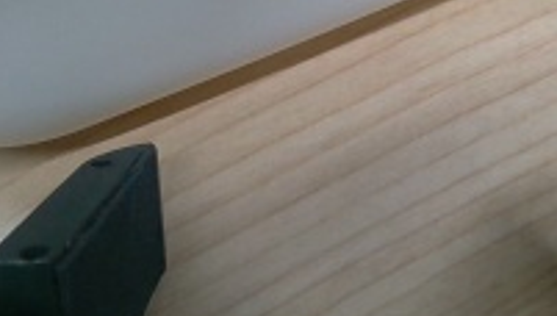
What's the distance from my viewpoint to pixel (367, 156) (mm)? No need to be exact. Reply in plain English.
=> Somewhere near 116 millimeters.
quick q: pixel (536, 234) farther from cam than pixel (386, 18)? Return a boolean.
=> False
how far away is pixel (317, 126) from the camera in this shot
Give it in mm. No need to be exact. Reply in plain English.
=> That's 120 millimeters.
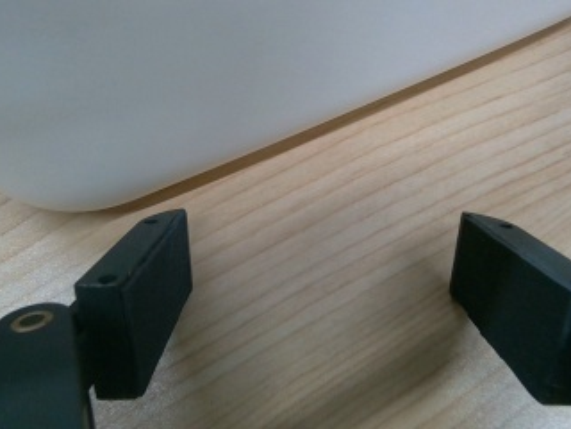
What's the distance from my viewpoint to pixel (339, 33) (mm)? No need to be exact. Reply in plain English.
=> Somewhere near 95 millimeters.
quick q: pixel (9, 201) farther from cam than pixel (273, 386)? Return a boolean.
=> True
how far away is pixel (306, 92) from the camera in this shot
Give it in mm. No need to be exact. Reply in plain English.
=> That's 106 millimeters.
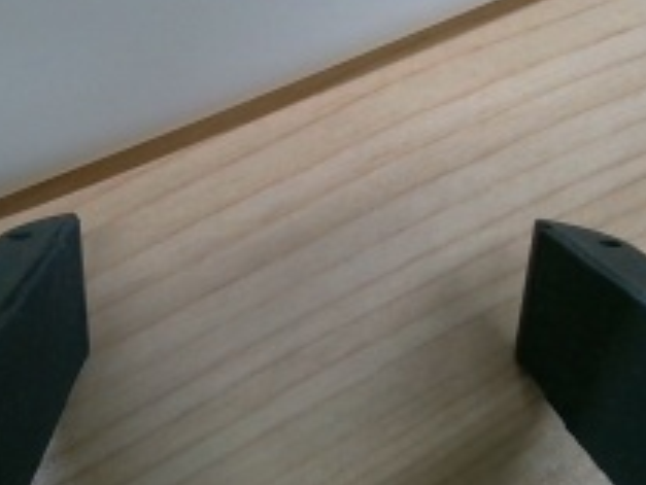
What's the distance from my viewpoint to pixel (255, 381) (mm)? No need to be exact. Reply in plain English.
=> Somewhere near 105 millimeters.
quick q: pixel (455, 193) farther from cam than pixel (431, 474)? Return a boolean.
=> True
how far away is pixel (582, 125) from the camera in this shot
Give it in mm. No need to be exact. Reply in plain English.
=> That's 136 millimeters.
